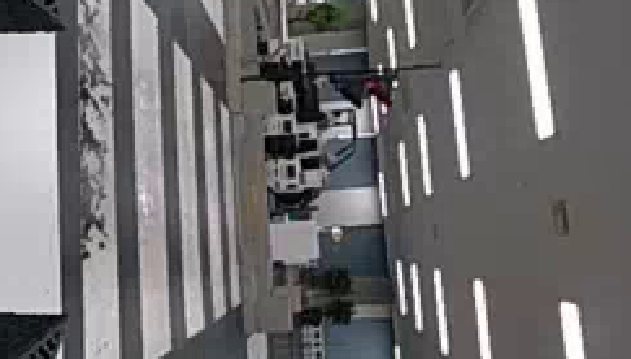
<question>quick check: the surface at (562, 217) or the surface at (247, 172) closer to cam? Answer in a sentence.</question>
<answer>It's the surface at (562, 217).</answer>
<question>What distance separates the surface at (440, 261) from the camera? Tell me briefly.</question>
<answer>850 centimetres or so.</answer>
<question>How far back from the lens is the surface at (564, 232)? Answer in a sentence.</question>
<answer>It's roughly 408 centimetres from the lens.</answer>
